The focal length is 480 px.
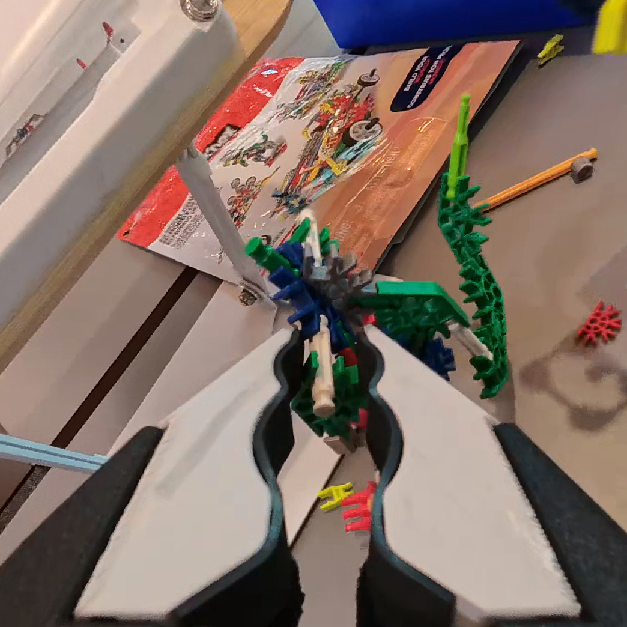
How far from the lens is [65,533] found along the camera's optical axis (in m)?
0.071

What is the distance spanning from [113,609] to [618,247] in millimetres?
274

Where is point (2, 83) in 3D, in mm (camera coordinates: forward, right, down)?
(163, -93, -66)

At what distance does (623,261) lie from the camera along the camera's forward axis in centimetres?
24.3

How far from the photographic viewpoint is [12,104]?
16.3 cm

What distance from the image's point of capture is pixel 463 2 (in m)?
0.392

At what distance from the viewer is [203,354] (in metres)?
0.346

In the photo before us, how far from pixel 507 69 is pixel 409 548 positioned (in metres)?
0.387

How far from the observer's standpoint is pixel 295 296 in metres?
0.151

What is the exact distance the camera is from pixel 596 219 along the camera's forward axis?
0.265 m

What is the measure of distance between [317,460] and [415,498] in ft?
0.623

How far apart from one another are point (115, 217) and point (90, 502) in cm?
12.7

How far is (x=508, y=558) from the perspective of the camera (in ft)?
0.208

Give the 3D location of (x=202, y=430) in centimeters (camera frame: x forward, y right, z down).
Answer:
(9.2, -2.1, 2.4)

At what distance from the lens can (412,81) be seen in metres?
0.392

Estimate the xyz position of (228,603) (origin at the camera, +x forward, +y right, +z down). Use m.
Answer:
(0.061, -0.011, 0.040)
